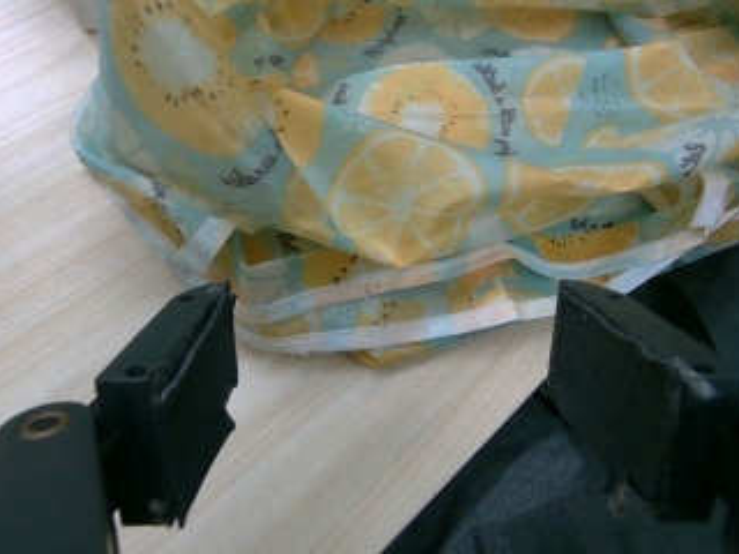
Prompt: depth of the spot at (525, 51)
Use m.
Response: 0.255 metres

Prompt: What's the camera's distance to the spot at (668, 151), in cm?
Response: 17.1 centimetres

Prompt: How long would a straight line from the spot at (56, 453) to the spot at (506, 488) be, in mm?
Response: 198 millimetres

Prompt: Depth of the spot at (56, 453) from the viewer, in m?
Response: 0.058 metres

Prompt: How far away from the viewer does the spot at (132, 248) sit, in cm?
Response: 19.2 centimetres

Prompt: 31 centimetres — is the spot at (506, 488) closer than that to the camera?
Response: yes

